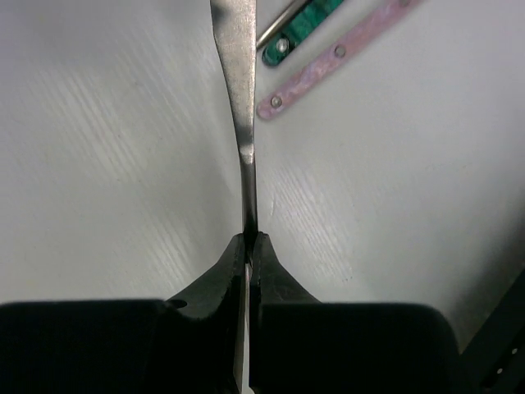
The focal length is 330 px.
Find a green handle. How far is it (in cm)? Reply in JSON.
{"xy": [303, 25], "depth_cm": 17.5}
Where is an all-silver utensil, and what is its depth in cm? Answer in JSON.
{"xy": [238, 82], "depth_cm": 10.2}
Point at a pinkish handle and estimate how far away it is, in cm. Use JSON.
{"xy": [336, 57], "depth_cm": 18.2}
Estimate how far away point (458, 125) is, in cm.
20.0
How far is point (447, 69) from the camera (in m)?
0.192
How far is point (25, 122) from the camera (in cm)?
17.3
